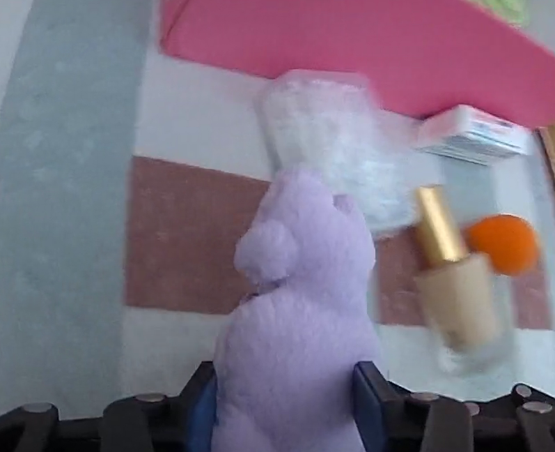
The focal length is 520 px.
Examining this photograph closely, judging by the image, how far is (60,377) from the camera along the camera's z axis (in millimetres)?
181

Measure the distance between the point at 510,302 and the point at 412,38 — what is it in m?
0.200

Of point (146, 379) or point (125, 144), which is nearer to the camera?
point (146, 379)

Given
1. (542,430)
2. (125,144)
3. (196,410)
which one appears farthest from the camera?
(125,144)

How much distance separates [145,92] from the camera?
239 mm

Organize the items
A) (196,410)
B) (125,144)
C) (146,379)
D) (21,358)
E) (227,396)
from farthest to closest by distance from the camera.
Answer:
(125,144)
(146,379)
(21,358)
(227,396)
(196,410)

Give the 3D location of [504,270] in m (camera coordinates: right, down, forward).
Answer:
(0.150, 0.028, 0.320)

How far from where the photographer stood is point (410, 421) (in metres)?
0.103

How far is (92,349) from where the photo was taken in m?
0.191

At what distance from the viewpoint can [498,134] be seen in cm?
32.0

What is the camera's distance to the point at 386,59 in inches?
10.56

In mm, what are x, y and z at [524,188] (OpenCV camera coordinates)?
(204, -33, 396)

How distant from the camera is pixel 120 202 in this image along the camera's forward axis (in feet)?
0.710

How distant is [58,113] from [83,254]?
0.065 m

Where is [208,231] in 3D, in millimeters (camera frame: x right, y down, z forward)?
(-31, 2, 234)

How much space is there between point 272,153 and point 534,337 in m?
0.238

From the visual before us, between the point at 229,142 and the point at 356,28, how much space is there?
8.4 centimetres

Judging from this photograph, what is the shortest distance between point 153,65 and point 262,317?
15.7cm

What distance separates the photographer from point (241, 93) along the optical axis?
26.9 cm

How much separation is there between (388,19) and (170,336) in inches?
6.93

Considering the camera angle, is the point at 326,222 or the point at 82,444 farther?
the point at 326,222

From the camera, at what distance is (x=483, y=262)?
28.1cm
